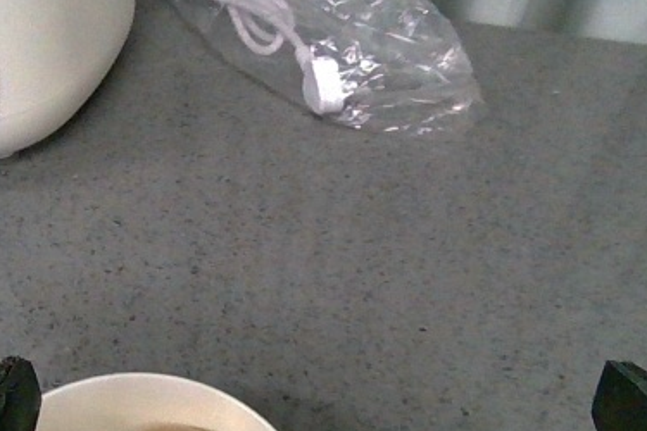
**In the wrist camera image, what side-to-side and up-down translation aligns the tool tip with the bowl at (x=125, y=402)?
1) 1.9 in to the right, 3.9 in up
2) 1.9 in to the right, 3.9 in down
3) 1.9 in to the left, 3.9 in up
4) 1.9 in to the left, 3.9 in down**
4)

**How far does the camera sit from the bowl?
1) 6.1 in
2) 9.1 in**
2)

